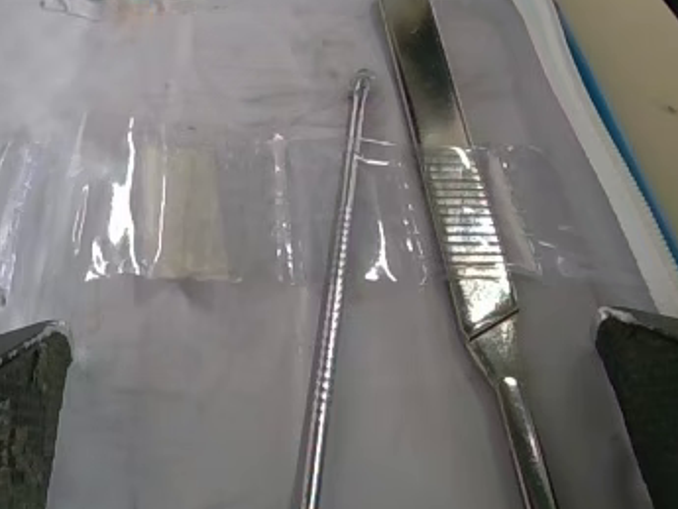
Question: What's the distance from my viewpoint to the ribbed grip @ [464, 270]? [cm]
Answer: 11.5 centimetres.

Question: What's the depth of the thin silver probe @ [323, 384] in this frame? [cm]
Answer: The thin silver probe @ [323, 384] sits about 10.0 centimetres away.

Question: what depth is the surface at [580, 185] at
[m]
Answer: That's 0.130 metres.

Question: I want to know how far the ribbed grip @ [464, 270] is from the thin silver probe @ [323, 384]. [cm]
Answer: approx 2.9 centimetres

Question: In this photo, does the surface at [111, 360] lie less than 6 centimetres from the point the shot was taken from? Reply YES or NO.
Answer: NO

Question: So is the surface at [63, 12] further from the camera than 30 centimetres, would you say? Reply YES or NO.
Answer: NO

